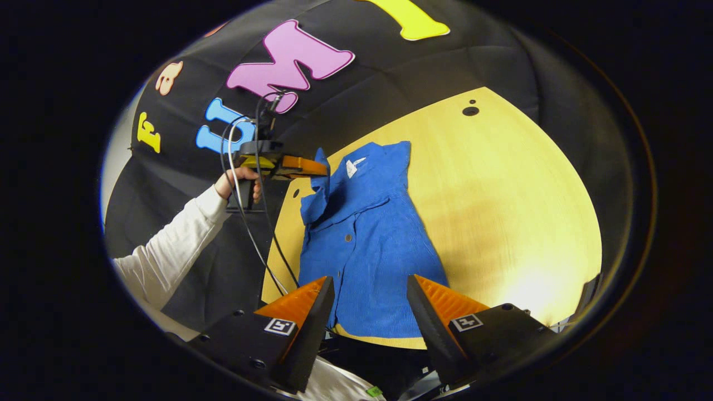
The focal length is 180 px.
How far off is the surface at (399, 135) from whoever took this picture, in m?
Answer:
About 0.547 m.
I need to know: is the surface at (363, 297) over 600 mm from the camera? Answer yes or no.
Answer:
No.
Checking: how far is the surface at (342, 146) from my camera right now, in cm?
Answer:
About 75.8 cm.
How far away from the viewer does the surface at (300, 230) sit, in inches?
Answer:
About 27.3 in.
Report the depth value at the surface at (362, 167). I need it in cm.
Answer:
About 57.7 cm.
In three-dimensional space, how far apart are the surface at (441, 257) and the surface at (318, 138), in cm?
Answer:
About 67.6 cm.
